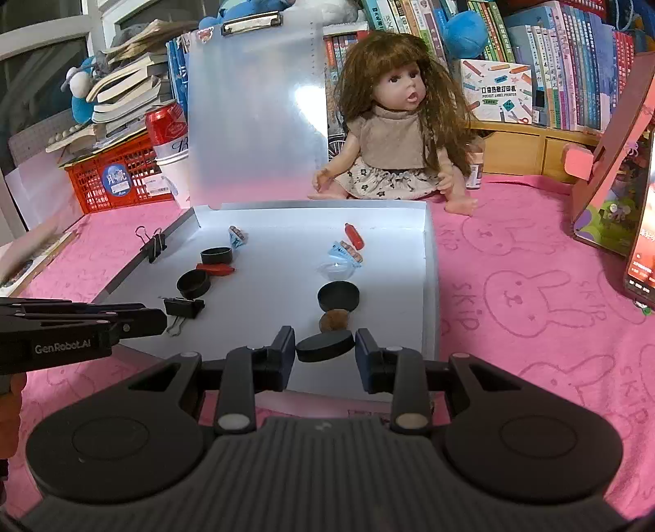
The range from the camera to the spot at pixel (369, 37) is 0.30 m.
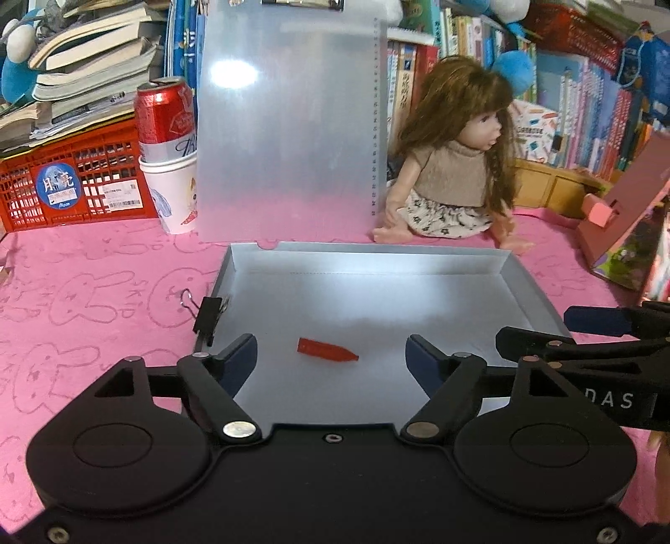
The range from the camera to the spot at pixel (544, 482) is 0.04 m.
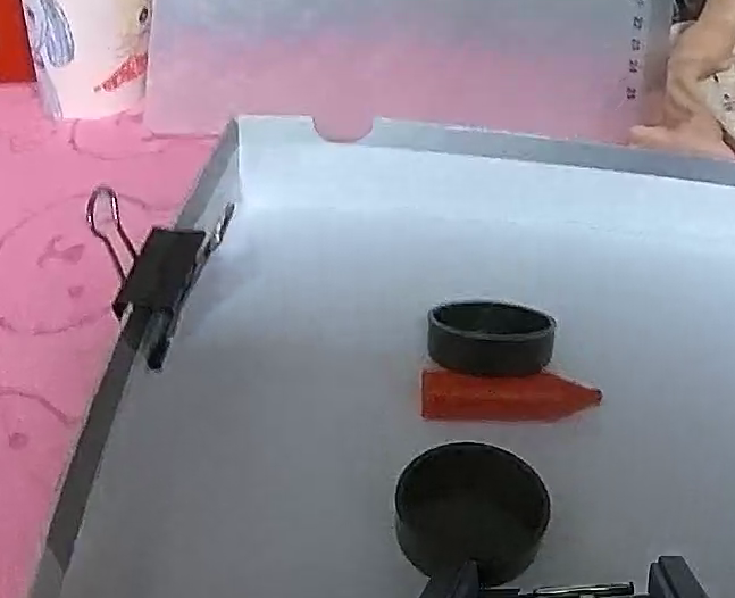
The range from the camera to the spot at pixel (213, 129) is 0.34 m.
